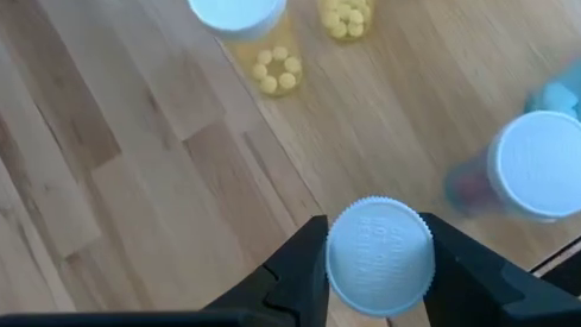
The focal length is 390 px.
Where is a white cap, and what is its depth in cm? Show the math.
Pixel: (380, 247)
Opposite edges: (380, 197), (380, 316)
Apparent size = 316 - 197 = 119 px
Real size ≈ 2.7 cm
Distance from the camera = focal length × real size / apparent size = 390 × 2.7 / 119 = 8.8 cm
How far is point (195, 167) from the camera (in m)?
0.30
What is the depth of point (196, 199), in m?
0.30
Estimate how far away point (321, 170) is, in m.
0.15
